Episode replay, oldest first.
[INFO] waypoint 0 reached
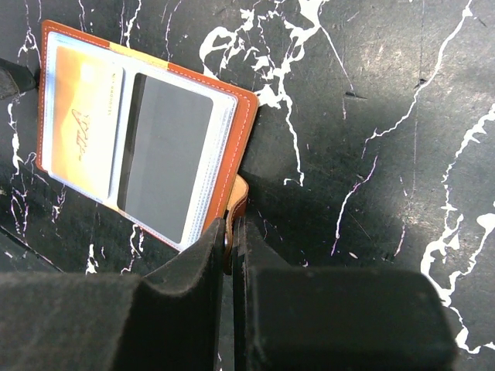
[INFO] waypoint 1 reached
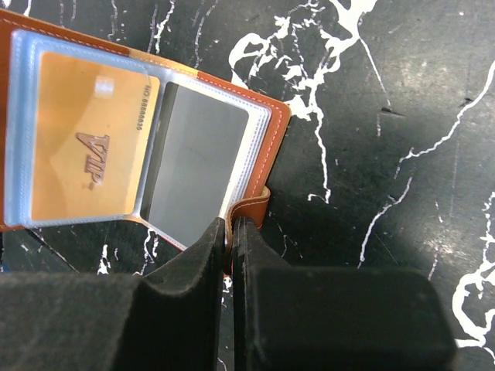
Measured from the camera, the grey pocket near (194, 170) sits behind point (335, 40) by 3.2 centimetres.
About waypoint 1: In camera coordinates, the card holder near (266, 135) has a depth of 14.9 centimetres.
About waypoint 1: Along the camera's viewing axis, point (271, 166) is 15.3 centimetres out.
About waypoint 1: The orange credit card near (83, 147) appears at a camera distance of 14.3 centimetres.
